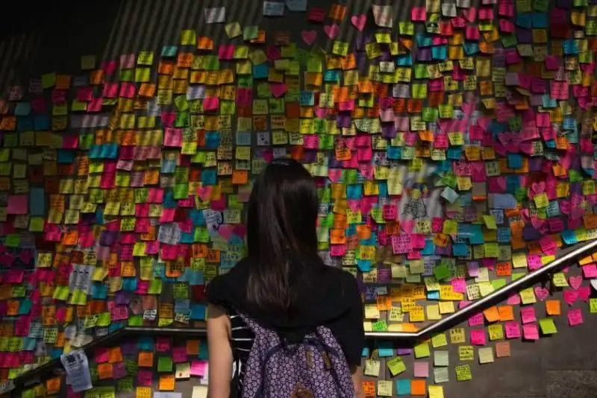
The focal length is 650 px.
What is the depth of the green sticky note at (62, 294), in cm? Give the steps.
Endpoints: (53, 293), (69, 293)
Real span ≈ 10.9 cm
Span in the image = 69 − 53 = 16 px
Depth = focal length × real span ÷ span in the image = 650 × 10.9 ÷ 16 = 442.8 cm
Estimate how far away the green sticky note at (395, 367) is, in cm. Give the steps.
Endpoints: (392, 358), (400, 373)
Real span ≈ 11.6 cm
Span in the image = √((400 − 392)² + (373 − 358)²) = 17 px
Depth = focal length × real span ÷ span in the image = 650 × 11.6 ÷ 17 = 443.5 cm
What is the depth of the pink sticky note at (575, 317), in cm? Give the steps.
Endpoints: (575, 309), (575, 325)
Real span ≈ 10.9 cm
Span in the image = 325 − 309 = 16 px
Depth = focal length × real span ÷ span in the image = 650 × 10.9 ÷ 16 = 442.8 cm
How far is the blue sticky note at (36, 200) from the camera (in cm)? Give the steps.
Endpoints: (37, 187), (37, 216)
Real span ≈ 20.1 cm
Span in the image = 216 − 187 = 29 px
Depth = focal length × real span ÷ span in the image = 650 × 20.1 ÷ 29 = 450.5 cm
